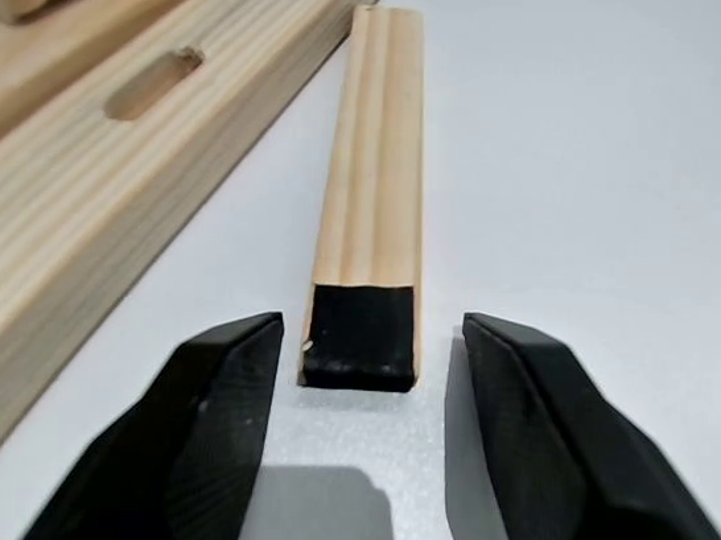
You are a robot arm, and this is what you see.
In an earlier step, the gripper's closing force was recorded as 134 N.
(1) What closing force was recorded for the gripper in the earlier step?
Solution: The recorded closing force was 134 N.
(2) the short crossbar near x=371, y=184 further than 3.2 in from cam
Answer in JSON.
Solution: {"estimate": true}
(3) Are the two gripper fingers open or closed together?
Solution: The gripper fingers are open, with a gap between them.
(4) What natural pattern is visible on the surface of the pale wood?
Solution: The wood shows a pattern of grain lines running along its length.
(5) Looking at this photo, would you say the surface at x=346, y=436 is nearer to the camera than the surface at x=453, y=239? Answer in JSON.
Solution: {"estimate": true}
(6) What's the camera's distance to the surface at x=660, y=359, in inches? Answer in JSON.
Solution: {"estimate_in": 4.0}
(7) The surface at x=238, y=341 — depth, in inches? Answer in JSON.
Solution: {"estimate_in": 3.0}
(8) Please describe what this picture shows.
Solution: Two dark gripper fingers are positioned near the black end of a narrow wooden piece on a white surface, with larger wooden pieces to the left, one of which has an elongated slot.
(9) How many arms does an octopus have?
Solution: Eight arms
